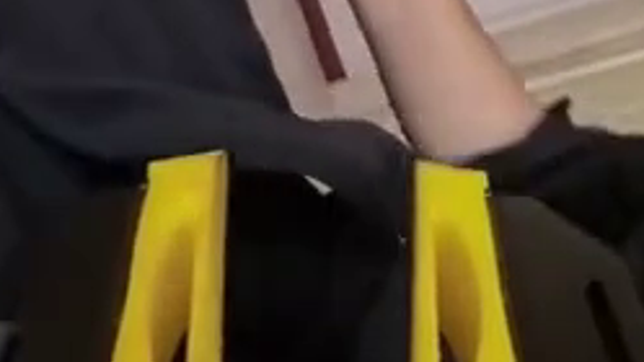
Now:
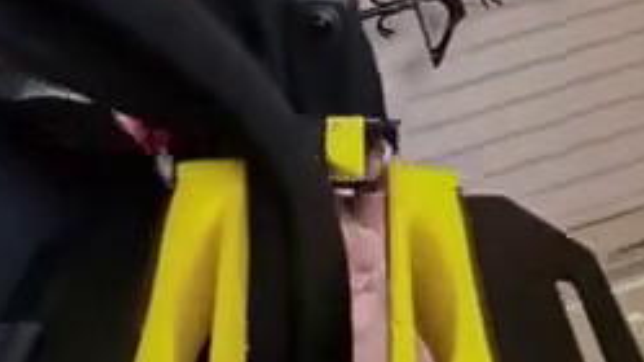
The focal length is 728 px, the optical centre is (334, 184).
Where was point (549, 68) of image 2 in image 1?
out of view
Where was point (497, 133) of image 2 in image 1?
out of view
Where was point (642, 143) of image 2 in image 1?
out of view
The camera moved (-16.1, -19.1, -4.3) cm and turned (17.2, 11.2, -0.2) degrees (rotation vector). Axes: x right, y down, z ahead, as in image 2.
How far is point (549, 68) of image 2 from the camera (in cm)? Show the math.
Same point in image 1: out of view, so can't triangulate
Estimated depth: about 326.0 cm
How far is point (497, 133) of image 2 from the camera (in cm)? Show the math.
Same point in image 1: out of view, so can't triangulate
Estimated depth: about 329.7 cm
